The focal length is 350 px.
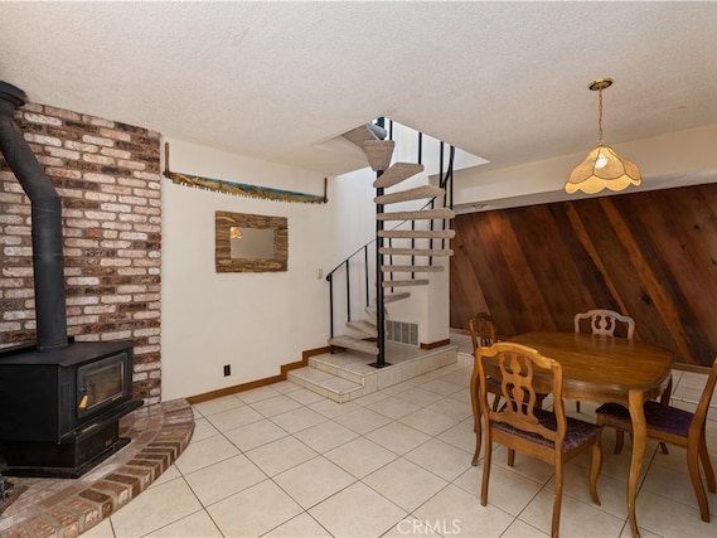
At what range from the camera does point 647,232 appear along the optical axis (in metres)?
4.33

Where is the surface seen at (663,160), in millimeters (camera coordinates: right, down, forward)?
(2846, -1012, 3318)

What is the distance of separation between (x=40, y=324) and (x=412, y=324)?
4006mm

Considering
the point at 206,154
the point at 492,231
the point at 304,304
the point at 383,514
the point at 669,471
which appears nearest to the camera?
the point at 383,514

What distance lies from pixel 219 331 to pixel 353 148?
2.41m

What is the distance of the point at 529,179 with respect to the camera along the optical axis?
413cm

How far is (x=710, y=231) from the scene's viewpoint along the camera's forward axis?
3923 millimetres

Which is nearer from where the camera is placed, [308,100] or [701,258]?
[308,100]

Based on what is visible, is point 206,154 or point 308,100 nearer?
point 308,100

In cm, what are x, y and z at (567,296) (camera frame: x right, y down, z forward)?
(311, 41, 527)

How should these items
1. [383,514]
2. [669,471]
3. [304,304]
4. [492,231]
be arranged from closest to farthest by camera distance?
[383,514] < [669,471] < [304,304] < [492,231]

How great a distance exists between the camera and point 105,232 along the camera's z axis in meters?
2.88

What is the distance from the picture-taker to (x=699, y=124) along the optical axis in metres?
3.05

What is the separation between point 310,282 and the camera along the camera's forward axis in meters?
4.44

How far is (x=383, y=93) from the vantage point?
96.1 inches

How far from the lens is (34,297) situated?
2.43 metres

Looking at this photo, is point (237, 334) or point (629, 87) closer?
point (629, 87)

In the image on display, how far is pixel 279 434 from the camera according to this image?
2.91 metres

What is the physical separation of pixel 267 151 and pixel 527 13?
264 cm

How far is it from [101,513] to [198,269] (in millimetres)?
2089

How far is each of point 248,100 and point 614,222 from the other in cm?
459

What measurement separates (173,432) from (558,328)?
535cm

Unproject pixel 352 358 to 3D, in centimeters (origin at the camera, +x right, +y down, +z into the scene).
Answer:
(-8, 112, 439)
